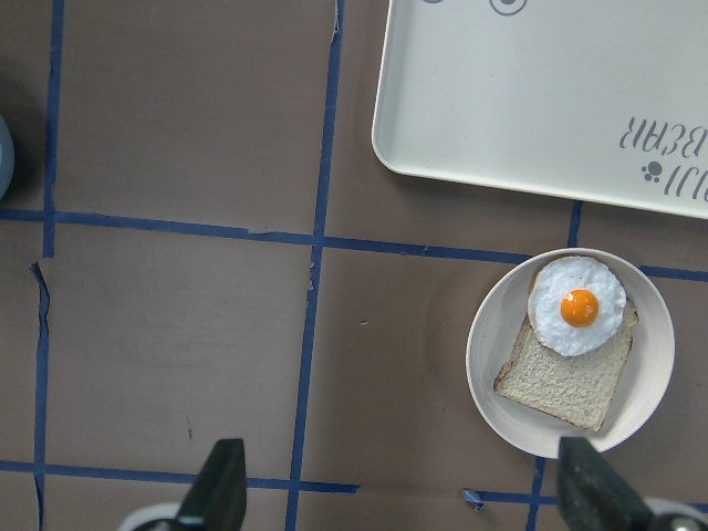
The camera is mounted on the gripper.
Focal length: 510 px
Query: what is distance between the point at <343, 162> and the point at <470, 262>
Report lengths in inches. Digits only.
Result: 6.0
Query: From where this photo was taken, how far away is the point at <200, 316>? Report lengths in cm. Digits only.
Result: 47.3
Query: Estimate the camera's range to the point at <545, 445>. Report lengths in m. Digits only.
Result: 0.486
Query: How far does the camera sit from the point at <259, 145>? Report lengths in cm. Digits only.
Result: 46.0
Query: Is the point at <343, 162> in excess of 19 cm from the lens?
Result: Yes.
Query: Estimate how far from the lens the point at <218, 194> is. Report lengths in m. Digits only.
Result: 0.463
